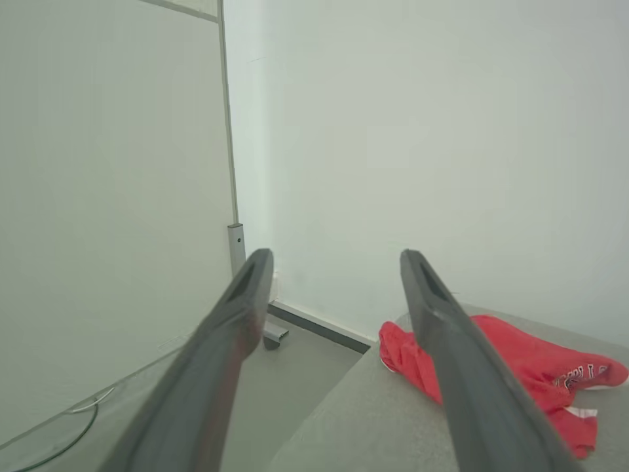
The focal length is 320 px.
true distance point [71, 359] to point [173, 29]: 67.8 cm
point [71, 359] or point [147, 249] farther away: point [147, 249]
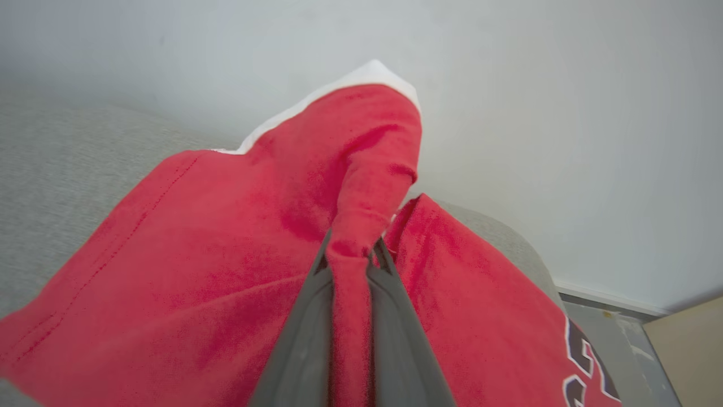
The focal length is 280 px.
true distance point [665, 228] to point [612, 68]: 42.3 cm
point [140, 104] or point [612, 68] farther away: point [140, 104]
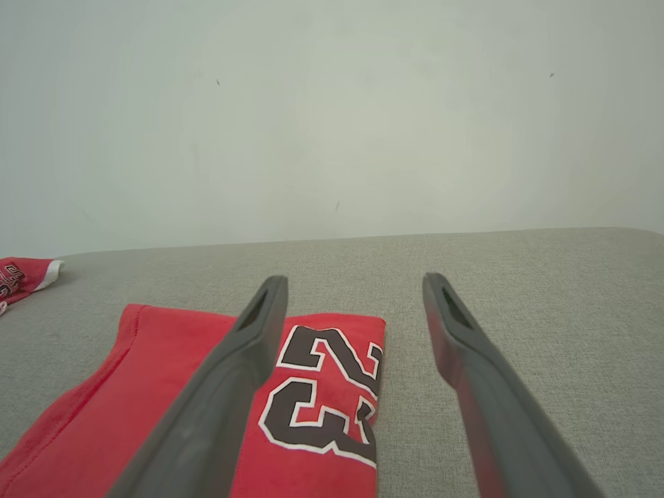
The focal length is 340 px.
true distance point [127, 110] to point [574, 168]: 83.5 cm
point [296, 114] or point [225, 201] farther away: point [225, 201]
